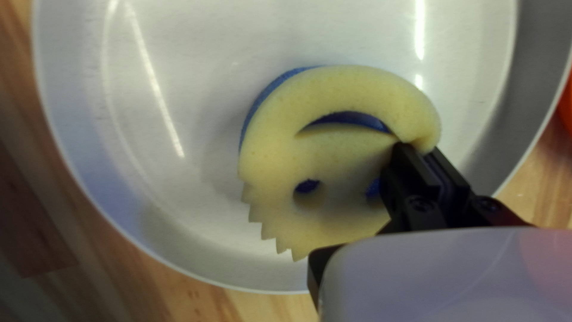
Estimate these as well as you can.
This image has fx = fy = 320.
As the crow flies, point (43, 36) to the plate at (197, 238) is 13 centimeters.
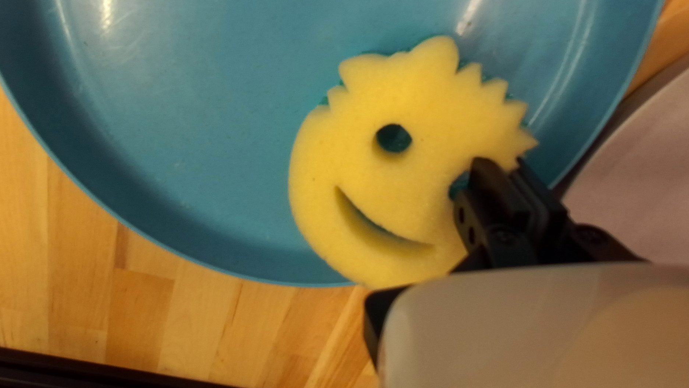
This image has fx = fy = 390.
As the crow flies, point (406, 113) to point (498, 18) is 6 centimeters.
